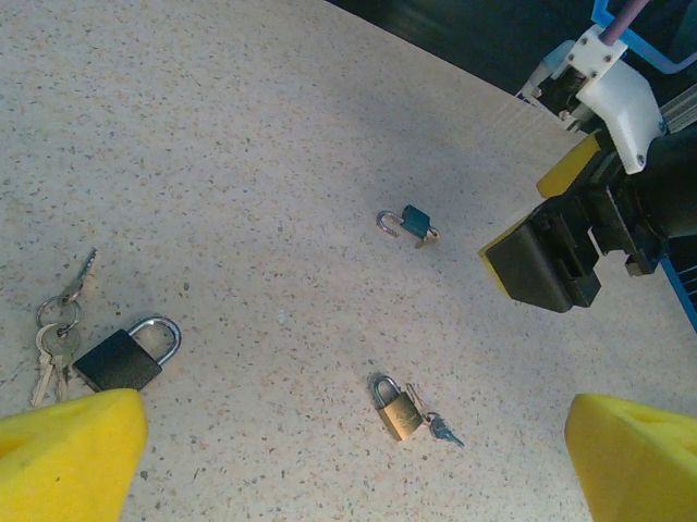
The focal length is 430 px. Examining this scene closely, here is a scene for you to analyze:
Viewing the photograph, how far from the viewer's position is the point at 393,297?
0.345 m

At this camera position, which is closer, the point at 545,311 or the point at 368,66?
the point at 545,311

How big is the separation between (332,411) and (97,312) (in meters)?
0.151

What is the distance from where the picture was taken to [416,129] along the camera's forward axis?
1.580 feet

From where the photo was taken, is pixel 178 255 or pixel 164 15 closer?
pixel 178 255

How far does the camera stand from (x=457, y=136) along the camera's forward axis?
1.717ft

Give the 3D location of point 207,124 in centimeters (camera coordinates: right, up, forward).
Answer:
(-11.0, 10.7, 33.1)

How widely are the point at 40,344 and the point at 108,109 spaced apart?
170mm

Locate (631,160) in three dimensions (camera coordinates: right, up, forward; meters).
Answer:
(0.146, 0.052, 0.217)

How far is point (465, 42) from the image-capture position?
59.1 cm

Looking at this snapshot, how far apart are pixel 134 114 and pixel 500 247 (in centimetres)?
26.6

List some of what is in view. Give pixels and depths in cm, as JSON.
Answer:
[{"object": "black padlock", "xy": [125, 356], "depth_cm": 21.7}, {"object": "brass padlock", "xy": [399, 407], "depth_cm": 28.8}]

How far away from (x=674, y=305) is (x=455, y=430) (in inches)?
20.03

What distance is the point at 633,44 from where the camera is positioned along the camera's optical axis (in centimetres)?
61.8

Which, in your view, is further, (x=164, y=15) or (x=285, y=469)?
(x=164, y=15)

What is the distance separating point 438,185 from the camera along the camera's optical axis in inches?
17.79

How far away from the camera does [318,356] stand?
11.27 inches

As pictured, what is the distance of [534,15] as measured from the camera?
0.566 metres
